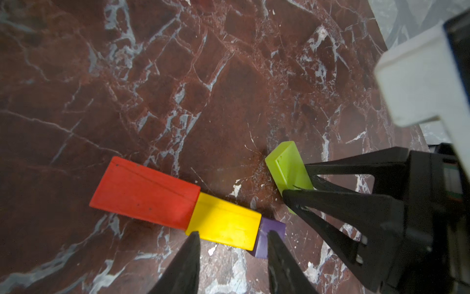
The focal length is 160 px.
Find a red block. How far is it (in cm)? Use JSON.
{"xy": [136, 192], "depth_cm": 10.5}
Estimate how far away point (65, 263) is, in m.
0.099
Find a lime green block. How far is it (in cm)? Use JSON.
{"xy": [284, 162], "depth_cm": 14.7}
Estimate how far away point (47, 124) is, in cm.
10.1
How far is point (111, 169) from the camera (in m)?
0.101
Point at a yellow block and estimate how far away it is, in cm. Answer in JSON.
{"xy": [226, 224], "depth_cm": 12.9}
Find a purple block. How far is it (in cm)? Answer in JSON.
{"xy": [268, 225], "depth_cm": 14.5}
